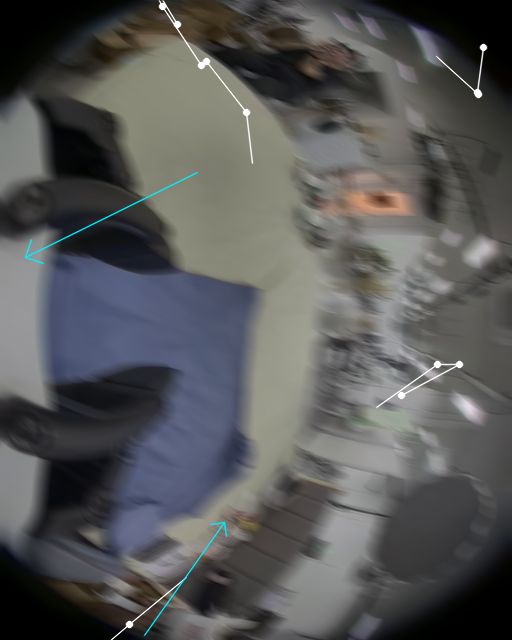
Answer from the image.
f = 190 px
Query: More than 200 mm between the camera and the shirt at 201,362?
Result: Yes
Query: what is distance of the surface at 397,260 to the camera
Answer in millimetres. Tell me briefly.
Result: Looks like 5279 mm.
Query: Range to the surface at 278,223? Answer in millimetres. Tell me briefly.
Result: 577 mm.
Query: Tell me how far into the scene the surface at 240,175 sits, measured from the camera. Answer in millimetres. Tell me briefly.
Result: Looks like 397 mm.
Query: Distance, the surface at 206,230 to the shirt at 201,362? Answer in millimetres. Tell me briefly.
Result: Around 268 mm, point to point.
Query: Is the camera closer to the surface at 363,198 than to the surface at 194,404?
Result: No
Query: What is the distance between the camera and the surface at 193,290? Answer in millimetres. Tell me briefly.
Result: Around 336 mm.
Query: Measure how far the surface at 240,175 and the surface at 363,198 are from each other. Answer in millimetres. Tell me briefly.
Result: About 7485 mm, straight-line.
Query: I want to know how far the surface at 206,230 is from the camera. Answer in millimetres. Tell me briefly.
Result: Roughly 344 mm.
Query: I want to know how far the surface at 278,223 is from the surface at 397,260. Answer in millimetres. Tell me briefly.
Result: Roughly 7102 mm.
